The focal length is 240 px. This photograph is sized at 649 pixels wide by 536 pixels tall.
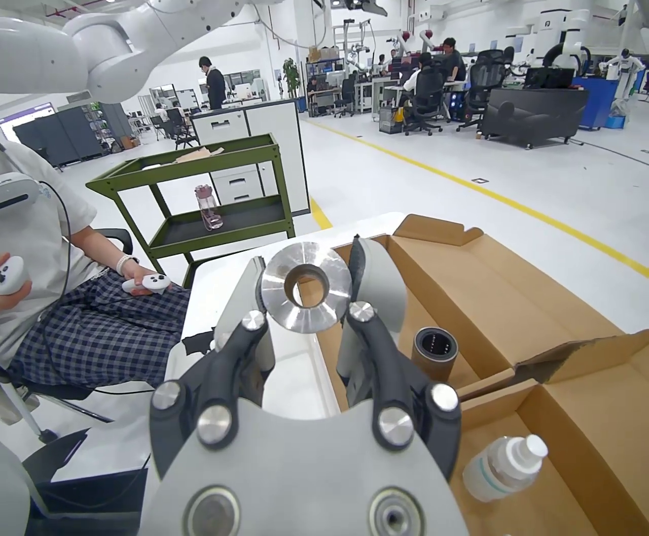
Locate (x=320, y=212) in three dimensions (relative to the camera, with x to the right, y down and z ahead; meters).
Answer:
(0.049, -0.404, 2.099)

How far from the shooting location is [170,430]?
62 millimetres

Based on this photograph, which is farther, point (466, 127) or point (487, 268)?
point (466, 127)

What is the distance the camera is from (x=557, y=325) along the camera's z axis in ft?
1.207

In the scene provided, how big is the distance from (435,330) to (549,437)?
160 mm

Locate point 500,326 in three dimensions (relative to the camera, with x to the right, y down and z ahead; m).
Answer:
(0.255, 0.091, 0.316)

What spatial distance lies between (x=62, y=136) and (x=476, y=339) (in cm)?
605.3

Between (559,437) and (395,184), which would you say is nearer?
(559,437)

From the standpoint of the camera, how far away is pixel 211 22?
1.297ft

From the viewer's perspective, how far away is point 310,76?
506.1 centimetres

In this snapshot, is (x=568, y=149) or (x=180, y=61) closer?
(x=568, y=149)

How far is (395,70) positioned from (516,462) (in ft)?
17.372

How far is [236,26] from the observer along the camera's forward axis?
15.989ft

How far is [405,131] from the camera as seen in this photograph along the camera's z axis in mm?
4137

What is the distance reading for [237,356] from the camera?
77 millimetres

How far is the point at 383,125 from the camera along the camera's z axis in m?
4.360

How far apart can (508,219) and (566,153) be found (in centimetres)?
224.0
